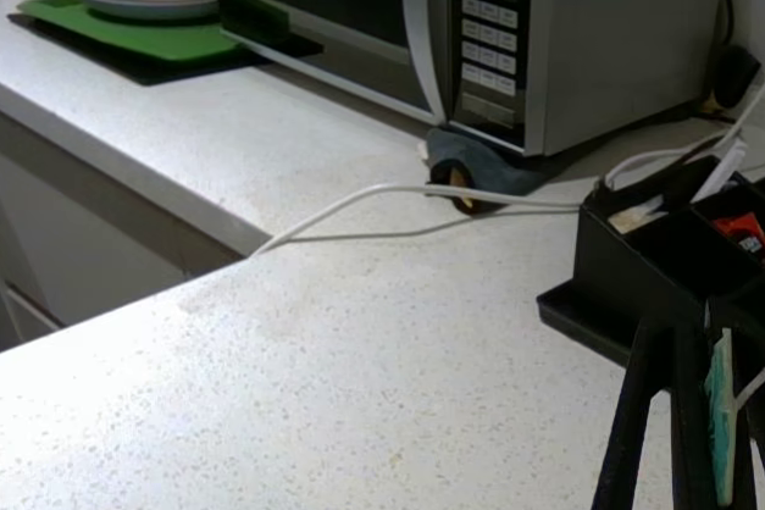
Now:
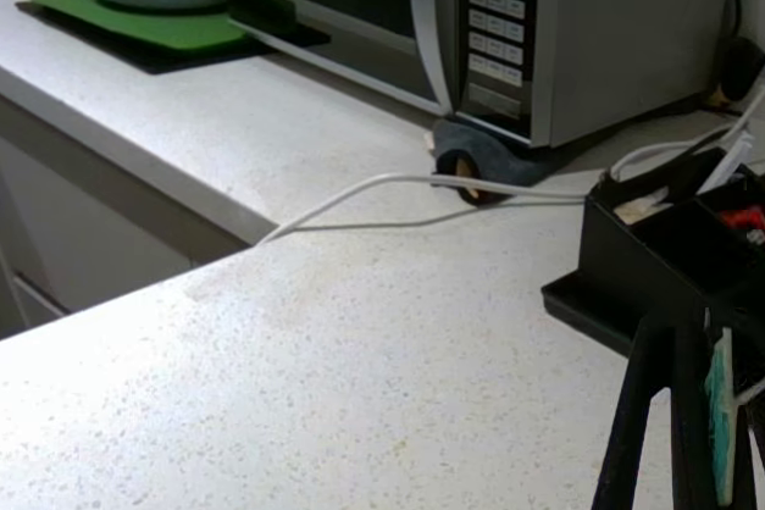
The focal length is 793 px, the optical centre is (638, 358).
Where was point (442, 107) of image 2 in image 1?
[435, 117]
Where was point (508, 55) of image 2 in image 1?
[501, 64]
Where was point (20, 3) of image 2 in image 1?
[11, 14]
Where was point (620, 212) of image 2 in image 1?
[614, 221]
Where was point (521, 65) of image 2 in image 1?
[514, 74]
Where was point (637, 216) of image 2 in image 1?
[631, 225]
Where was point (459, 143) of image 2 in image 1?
[452, 152]
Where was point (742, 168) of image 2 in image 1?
[736, 176]
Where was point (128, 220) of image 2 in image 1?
[121, 231]
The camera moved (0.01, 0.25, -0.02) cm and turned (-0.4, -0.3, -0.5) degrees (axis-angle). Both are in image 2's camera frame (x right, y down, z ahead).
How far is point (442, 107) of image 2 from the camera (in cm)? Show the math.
Match in image 1: (435, 117)
Lens distortion: small
Without the rotation = (435, 117) rotated by (0.4, 0.3, 0.5) degrees = (441, 110)
Parallax in y = 110 - 107 = 3 px, too small to triangulate
Estimated depth ~ 76.8 cm
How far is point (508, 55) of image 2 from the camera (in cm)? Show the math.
Match in image 1: (501, 64)
Lens distortion: small
Without the rotation = (501, 64) rotated by (0.4, 0.3, 0.5) degrees = (508, 57)
Parallax in y = 57 - 55 = 2 px, too small to triangulate
Estimated depth ~ 70.0 cm
